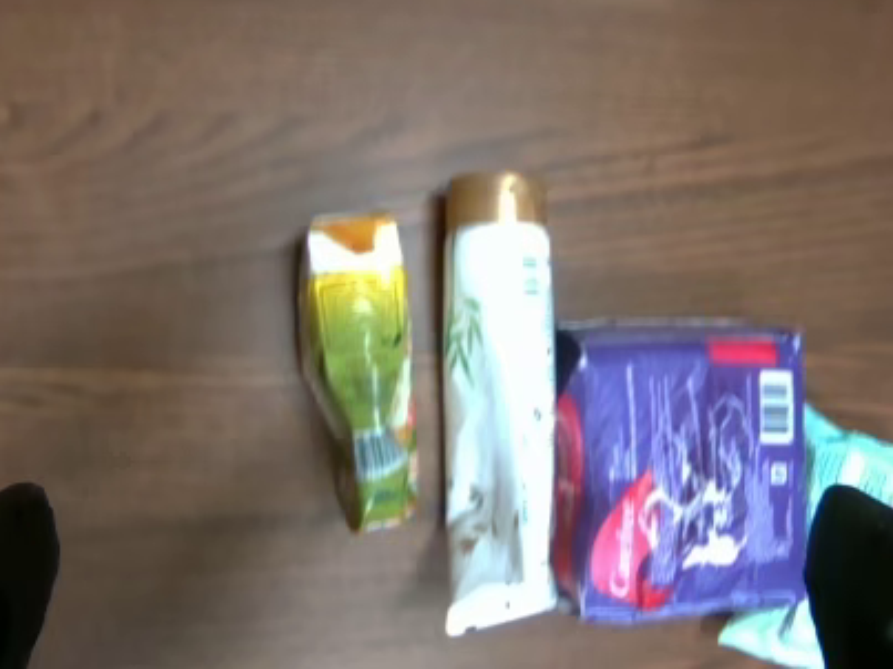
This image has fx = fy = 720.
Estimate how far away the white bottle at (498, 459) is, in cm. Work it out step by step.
True size ~ 20.1 cm
Edges: (497, 173), (500, 623)
Apparent size = sqrt((500 - 497)**2 + (623 - 173)**2) = 450 px
Depth = focal length * true size / apparent size = 720 * 20.1 / 450 = 32.2 cm
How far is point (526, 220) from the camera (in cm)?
32.7
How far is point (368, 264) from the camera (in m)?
0.30
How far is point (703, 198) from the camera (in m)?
0.40
